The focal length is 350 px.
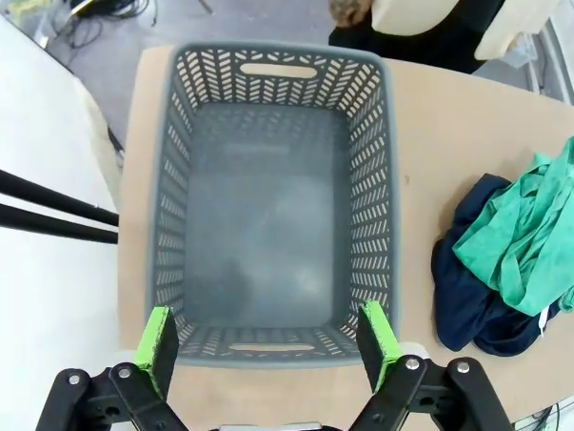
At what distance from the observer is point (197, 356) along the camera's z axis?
0.908 ft

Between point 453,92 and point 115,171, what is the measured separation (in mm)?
1243

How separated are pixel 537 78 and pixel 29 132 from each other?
2486 millimetres

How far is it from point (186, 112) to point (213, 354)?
10.24 inches

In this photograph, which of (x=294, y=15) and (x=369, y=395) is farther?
(x=294, y=15)

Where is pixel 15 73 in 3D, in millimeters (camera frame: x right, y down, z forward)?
(-823, -429, 748)

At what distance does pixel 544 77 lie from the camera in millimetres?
1618

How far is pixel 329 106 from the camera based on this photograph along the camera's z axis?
1.438ft

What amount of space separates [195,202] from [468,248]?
345 millimetres

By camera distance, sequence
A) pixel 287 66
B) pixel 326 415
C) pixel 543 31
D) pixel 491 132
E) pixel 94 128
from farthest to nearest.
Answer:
pixel 543 31 > pixel 94 128 > pixel 491 132 > pixel 326 415 > pixel 287 66

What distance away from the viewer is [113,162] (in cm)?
127.8

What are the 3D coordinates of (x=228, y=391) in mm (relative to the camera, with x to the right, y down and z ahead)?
(-72, 218, 388)

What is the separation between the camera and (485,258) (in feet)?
1.263

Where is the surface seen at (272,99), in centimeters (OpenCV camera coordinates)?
(-1.8, -14.7, 42.3)

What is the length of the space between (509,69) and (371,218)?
1.905 meters

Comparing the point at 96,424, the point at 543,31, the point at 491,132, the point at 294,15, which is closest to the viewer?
the point at 96,424

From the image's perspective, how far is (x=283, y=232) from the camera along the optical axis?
1.370 ft

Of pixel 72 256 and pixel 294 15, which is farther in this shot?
pixel 294 15

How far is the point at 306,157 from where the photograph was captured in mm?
432

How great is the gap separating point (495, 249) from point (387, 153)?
20.1 cm

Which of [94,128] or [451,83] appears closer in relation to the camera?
[451,83]

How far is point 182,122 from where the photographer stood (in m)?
0.364

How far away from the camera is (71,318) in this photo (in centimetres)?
65.2
